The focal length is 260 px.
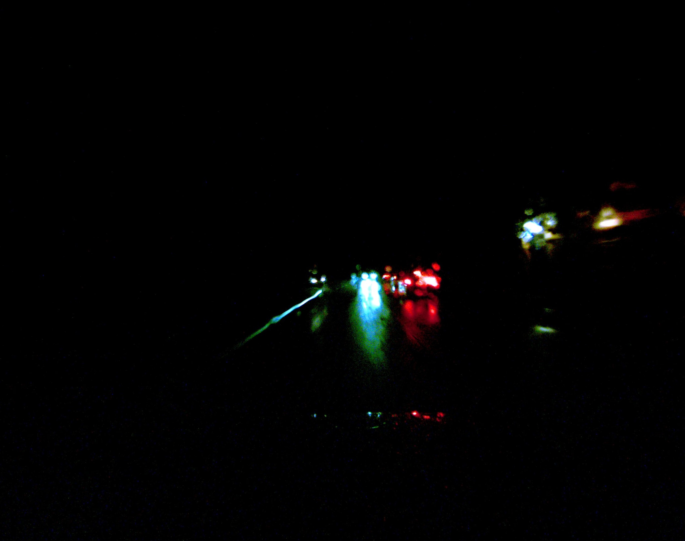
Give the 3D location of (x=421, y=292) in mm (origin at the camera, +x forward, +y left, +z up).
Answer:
(15628, -4737, -1390)

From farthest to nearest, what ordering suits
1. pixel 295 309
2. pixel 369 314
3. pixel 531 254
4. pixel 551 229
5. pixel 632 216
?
pixel 531 254, pixel 551 229, pixel 632 216, pixel 295 309, pixel 369 314

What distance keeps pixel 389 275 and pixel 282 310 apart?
24215 millimetres

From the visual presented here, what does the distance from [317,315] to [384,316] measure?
9.78ft

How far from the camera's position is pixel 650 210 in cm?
1558

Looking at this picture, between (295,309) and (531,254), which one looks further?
(531,254)

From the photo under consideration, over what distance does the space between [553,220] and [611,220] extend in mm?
2850

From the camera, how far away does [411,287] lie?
1576 cm

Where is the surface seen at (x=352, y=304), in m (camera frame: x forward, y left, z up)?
(13.90, -0.54, -1.85)

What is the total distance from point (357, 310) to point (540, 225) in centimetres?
1949

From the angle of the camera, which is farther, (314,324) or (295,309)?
(295,309)

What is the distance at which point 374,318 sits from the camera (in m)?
9.45

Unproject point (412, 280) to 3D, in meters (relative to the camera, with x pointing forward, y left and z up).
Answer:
(15.80, -4.24, -0.64)

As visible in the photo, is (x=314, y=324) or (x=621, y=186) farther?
(x=621, y=186)

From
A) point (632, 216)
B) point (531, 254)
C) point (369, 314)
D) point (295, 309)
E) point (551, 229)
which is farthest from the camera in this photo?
point (531, 254)

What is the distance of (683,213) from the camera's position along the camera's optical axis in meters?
15.2

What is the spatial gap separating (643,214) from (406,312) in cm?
1710

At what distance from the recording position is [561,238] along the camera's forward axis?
17585 mm

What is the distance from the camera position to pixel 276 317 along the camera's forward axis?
10.2 metres

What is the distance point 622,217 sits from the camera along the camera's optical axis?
16271 mm

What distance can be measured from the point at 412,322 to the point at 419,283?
7722 mm

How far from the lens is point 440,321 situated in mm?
8352

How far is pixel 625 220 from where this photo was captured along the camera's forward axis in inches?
637
